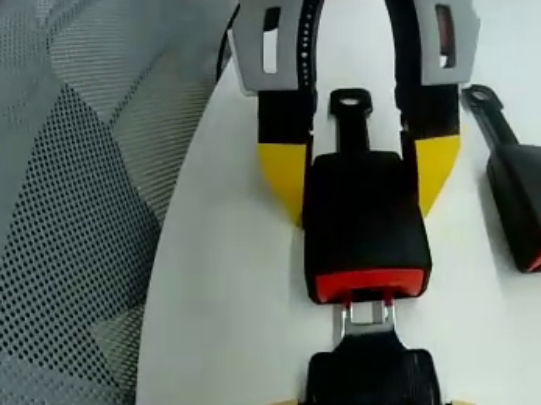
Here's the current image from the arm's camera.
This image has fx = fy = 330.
I need the actual distance from point (449, 332) to point (417, 309), not the on-screen one. Answer in cm. Just the number. Answer: 1.9
I need the actual distance from point (253, 69) to point (390, 304), not the on-screen one. Answer in cm. Just the number. Answer: 11.4
I need the actual distance from point (335, 159) to point (441, 334), not the on-screen one. Answer in cm. Just the number. Answer: 9.9
Tell me the distance between the camera and point (370, 318). Answer in cm. Just the number. Answer: 12.7
What's the camera depth reading for point (390, 304)? Answer in cm. Just the number. Answer: 12.8
